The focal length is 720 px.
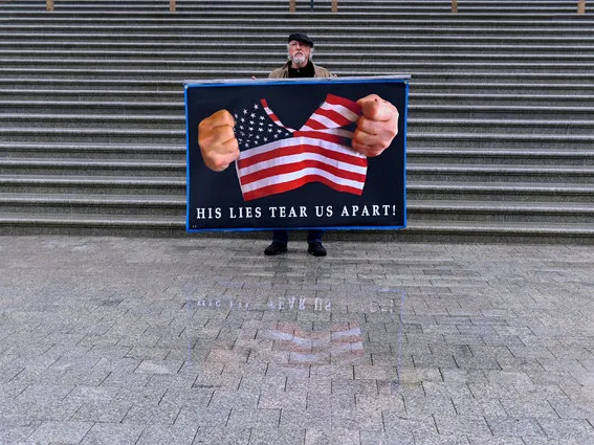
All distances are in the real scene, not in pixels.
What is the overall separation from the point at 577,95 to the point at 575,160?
5.60 ft

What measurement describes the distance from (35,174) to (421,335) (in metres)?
5.62

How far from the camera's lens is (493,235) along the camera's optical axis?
24.2ft

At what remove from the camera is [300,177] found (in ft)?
20.8

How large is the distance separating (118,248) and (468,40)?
23.4 ft

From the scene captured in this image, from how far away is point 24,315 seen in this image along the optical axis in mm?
4714

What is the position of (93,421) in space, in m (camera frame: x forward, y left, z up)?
(3.20, 0.91, -0.89)

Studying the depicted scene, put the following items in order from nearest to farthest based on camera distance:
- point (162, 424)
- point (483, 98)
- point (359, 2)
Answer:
point (162, 424), point (483, 98), point (359, 2)

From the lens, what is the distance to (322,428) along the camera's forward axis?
10.4 ft

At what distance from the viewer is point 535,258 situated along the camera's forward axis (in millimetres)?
6702

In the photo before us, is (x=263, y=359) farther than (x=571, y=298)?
No

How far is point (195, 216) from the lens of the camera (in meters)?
6.39

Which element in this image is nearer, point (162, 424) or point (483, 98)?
point (162, 424)

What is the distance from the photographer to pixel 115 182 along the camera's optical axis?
8.06 metres

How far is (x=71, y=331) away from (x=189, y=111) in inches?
100

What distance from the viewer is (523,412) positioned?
11.0ft

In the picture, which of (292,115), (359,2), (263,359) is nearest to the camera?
(263,359)

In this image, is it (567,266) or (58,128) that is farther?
(58,128)

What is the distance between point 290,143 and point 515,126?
395 centimetres

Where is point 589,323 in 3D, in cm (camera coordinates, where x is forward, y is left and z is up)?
(474, -192, -66)

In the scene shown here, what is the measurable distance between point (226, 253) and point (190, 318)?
2.05m

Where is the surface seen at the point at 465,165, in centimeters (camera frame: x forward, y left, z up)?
(845, -198, 67)

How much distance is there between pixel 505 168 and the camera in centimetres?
830
